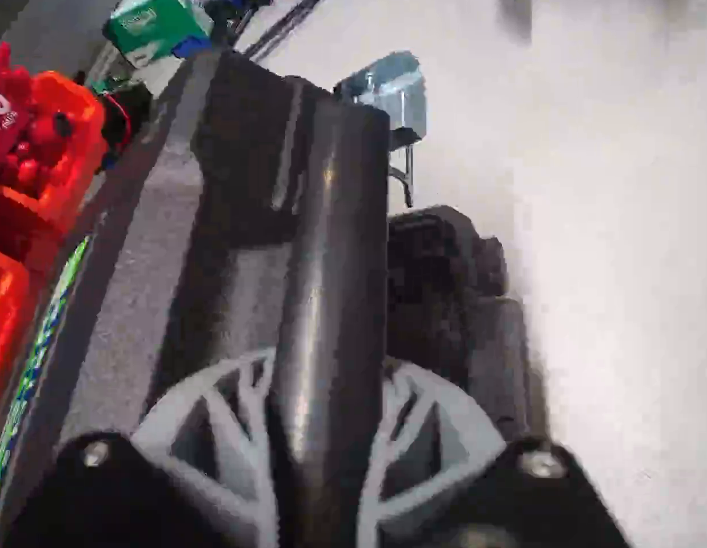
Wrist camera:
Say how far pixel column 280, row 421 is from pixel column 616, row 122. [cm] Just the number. 29.5
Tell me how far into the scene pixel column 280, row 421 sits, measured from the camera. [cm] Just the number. 10.0
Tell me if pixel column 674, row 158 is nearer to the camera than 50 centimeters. Yes.
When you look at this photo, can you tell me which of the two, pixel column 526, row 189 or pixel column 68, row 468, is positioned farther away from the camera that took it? pixel column 526, row 189
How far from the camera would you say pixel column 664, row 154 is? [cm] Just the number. 29.2
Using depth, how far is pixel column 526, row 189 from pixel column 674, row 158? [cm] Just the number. 8.0
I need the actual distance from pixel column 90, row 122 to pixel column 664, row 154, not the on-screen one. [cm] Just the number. 36.9
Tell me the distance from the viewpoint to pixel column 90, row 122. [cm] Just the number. 37.1
